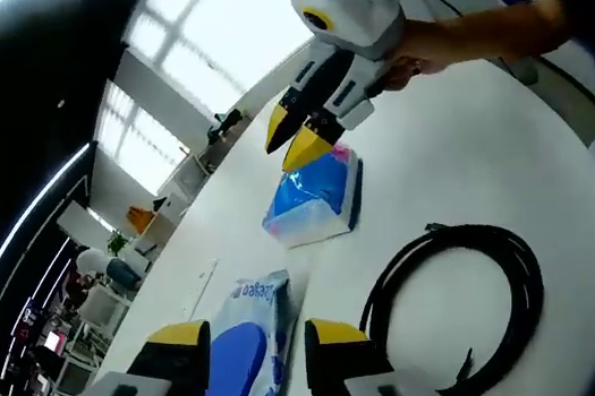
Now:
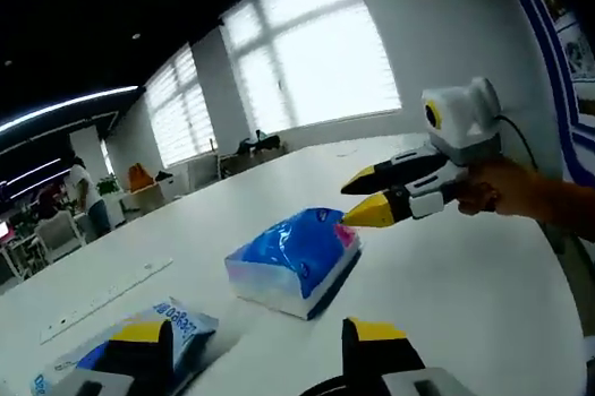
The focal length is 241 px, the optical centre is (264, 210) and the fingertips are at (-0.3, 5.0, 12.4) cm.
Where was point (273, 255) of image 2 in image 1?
[296, 197]
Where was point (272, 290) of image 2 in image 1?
[311, 225]
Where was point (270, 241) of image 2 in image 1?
[288, 189]
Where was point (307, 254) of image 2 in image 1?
[321, 182]
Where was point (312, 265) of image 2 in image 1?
[329, 189]
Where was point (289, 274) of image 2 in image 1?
[317, 204]
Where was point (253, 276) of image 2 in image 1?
[291, 224]
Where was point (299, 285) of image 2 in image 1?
[329, 207]
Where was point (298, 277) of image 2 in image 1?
[325, 201]
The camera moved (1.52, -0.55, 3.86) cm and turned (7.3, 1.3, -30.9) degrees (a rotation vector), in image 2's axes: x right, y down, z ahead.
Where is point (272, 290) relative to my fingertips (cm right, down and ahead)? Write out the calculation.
Same point in image 1: (311, 225)
Lens distortion: too large to triangulate
Depth ≈ 22.0 cm
Right of the camera ≈ 0.8 cm
Down from the camera ≈ 7.6 cm
From the fingertips = (right, down, depth) - fingertips = (0.8, 7.6, 22.0) - (-0.3, 5.0, 12.4) = (1.1, 2.6, 9.6) cm
Between the fingers? no
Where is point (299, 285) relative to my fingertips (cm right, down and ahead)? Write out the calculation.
Same point in image 1: (329, 207)
Lens distortion: too large to triangulate
Depth ≈ 19.7 cm
Right of the camera ≈ 3.0 cm
Down from the camera ≈ 6.4 cm
From the fingertips = (right, down, depth) - fingertips = (3.0, 6.4, 19.7) - (-0.3, 5.0, 12.4) = (3.3, 1.4, 7.3) cm
Between the fingers? no
